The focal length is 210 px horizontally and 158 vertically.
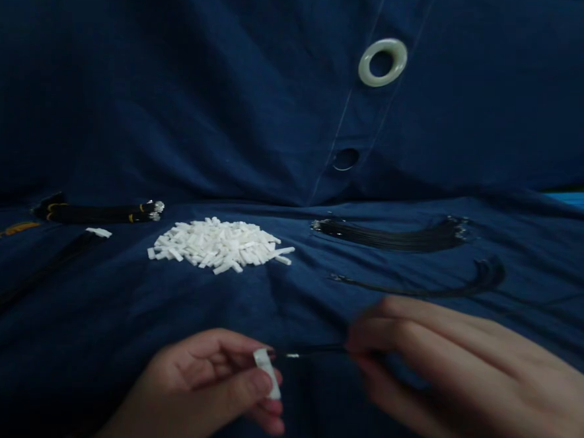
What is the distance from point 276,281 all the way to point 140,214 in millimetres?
323

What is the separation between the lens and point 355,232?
0.447 meters

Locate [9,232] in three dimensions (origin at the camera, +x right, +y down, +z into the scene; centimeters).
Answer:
(-49.6, 3.1, 25.0)

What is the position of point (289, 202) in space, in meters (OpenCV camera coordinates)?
(-0.007, -0.046, 0.457)

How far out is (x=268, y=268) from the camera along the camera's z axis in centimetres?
31.3

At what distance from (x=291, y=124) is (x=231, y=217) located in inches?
9.78

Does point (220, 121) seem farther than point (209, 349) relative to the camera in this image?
Yes

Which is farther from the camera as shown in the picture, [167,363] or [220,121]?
[220,121]

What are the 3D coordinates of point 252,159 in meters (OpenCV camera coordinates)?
(-0.072, -0.146, 0.381)

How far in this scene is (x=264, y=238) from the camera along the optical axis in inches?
14.32

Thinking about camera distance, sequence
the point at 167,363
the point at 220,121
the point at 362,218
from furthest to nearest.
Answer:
the point at 362,218
the point at 220,121
the point at 167,363

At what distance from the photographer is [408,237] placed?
462mm

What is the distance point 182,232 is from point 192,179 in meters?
0.145

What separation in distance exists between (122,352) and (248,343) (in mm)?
137

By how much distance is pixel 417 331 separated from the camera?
4.41 inches

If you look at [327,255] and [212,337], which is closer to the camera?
[212,337]

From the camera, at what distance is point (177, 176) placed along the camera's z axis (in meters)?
0.377

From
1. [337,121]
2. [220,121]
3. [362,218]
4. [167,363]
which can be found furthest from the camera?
[362,218]

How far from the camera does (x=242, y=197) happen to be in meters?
0.437

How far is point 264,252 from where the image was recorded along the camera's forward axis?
327 millimetres

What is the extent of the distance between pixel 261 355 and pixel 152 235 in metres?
0.316

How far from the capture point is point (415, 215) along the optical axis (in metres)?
0.545

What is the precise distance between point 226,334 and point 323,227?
1.088ft
